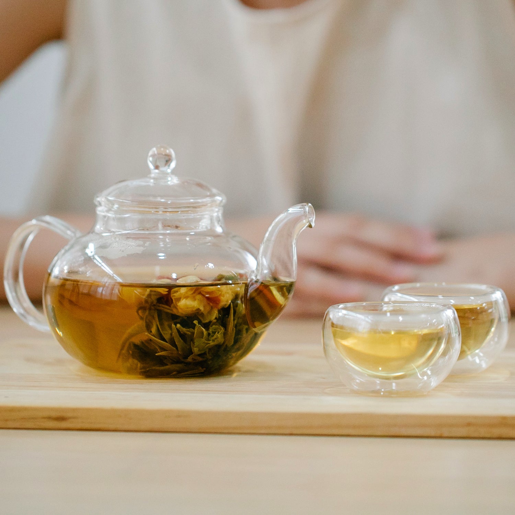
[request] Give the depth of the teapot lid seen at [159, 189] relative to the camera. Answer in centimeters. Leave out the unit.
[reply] 56.8
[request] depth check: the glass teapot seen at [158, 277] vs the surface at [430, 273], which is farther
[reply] surface at [430, 273]
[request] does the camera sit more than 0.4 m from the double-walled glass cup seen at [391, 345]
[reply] Yes
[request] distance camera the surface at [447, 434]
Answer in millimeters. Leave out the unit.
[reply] 484
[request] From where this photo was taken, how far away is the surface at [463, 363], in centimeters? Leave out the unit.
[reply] 57.3
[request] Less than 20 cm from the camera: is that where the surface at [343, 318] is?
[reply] No
